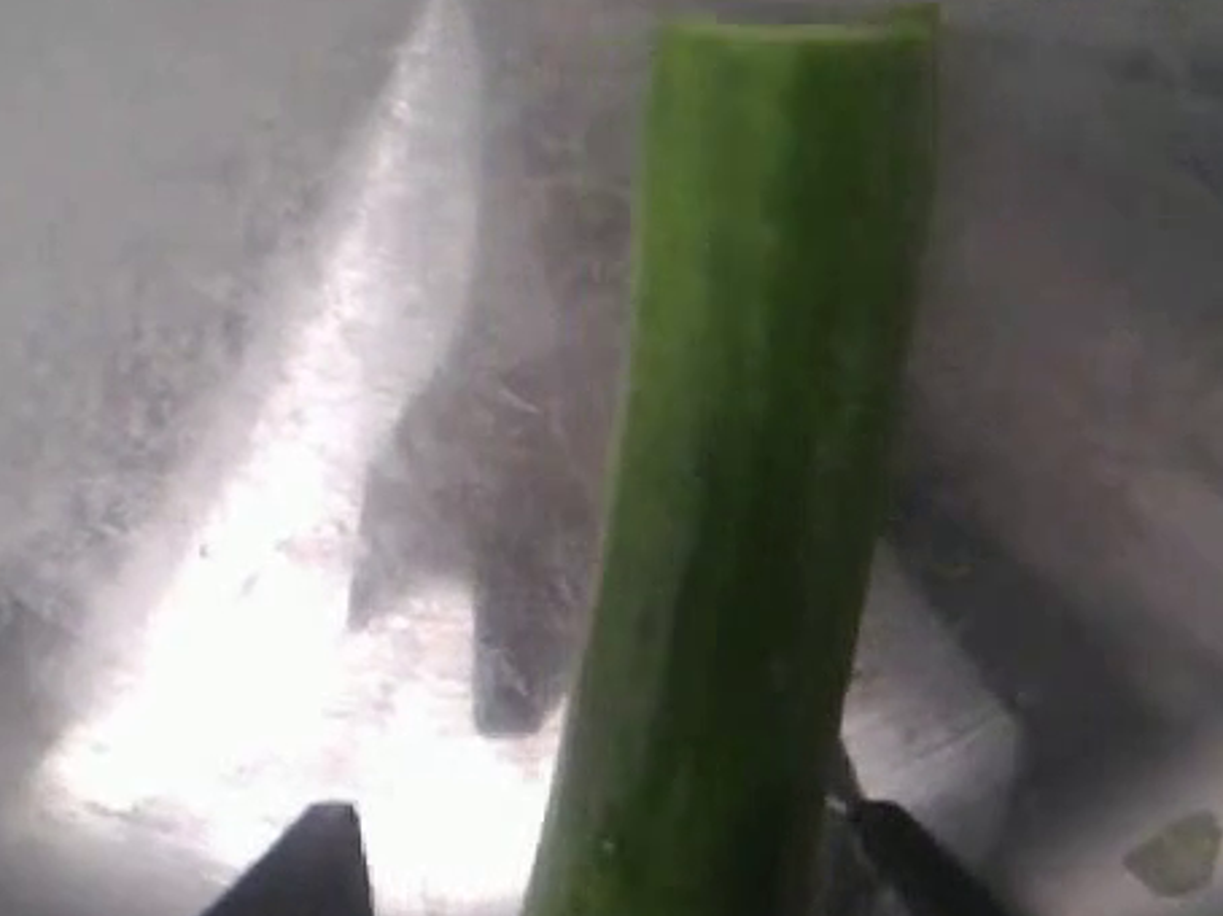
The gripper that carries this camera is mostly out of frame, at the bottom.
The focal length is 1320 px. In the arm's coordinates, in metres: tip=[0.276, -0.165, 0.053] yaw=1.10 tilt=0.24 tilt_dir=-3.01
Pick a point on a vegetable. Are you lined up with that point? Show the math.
Vegetable: pixel (736, 580)
Spot straight below the gripper: (602, 899)
Offset right in the image ≈ 0.012 m
Offset up in the image ≈ 0.032 m
Image right, in the arm's axes = (cos(yaw), sin(yaw)) = (cos(1.10), sin(1.10)) = (0.454, 0.891)
Image up, in the arm's axes = (-sin(yaw), cos(yaw)) = (-0.891, 0.454)
Move = offset right × image right + offset up × image up = 0.012 × (0.454, 0.891) + 0.032 × (-0.891, 0.454) = (-0.023, 0.025) m
New position = tip + move = (0.276, -0.165) + (-0.023, 0.025) = (0.253, -0.140) m
Distance to move = √((-0.023)² + 0.025²) = 0.034 m
Lined up (within 0.02 m)? 0.034 ≥ 0.02, so no
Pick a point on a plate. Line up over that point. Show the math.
Plate: pixel (79, 365)
Spot straight below the gripper: (602, 899)
Offset right in the image ≈ -0.065 m
Offset up in the image ≈ 0.046 m
Image right, in the arm's axes = (cos(yaw), sin(yaw)) = (cos(1.10), sin(1.10)) = (0.454, 0.891)
Image up, in the arm's axes = (-sin(yaw), cos(yaw)) = (-0.891, 0.454)
Move = offset right × image right + offset up × image up = -0.065 × (0.454, 0.891) + 0.046 × (-0.891, 0.454) = (-0.070, -0.037) m
New position = tip + move = (0.276, -0.165) + (-0.070, -0.037) = (0.206, -0.202) m
Distance to move = √((-0.070)² + (-0.037)²) = 0.079 m
Lined up to begin with (within 0.02 m)? 0.079 ≥ 0.02, so no
